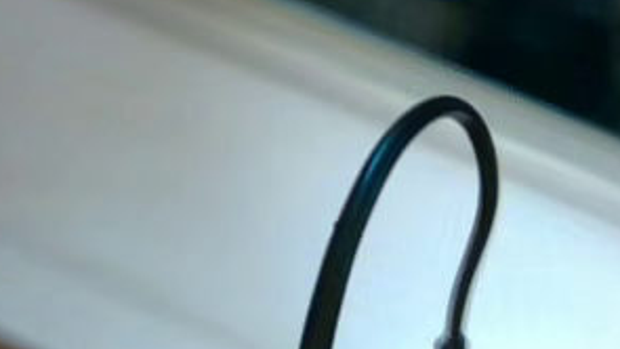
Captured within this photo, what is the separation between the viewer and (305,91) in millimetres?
423

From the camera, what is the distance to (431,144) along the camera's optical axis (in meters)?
0.412

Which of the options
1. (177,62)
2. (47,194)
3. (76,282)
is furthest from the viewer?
(76,282)

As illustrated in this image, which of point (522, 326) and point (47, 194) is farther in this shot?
point (47, 194)

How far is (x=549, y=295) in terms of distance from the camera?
0.437 meters

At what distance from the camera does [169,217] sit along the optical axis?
50.3cm

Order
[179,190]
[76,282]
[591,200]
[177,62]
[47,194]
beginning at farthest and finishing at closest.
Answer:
[76,282] → [47,194] → [179,190] → [177,62] → [591,200]

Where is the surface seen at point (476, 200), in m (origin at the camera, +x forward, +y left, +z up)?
(0.421, -0.102, -0.017)

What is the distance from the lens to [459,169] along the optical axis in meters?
0.414

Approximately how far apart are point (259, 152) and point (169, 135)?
0.066 meters

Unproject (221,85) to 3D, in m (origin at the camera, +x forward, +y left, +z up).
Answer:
(0.437, 0.056, 0.056)

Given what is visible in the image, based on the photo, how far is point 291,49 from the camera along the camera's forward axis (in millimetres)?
418

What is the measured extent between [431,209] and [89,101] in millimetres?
244

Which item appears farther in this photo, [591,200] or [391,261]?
[391,261]

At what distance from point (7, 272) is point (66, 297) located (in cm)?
5.8

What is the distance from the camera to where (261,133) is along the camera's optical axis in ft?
1.460

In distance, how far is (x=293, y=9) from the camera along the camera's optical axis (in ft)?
1.415

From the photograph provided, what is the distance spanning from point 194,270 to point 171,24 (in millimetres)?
190

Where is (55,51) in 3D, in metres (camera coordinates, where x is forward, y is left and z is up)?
(0.462, 0.171, 0.082)

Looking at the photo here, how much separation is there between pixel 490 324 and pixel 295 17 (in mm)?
242

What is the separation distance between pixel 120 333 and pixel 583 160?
40.0 centimetres

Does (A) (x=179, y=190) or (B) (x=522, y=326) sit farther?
(A) (x=179, y=190)

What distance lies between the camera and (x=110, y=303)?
0.569 metres
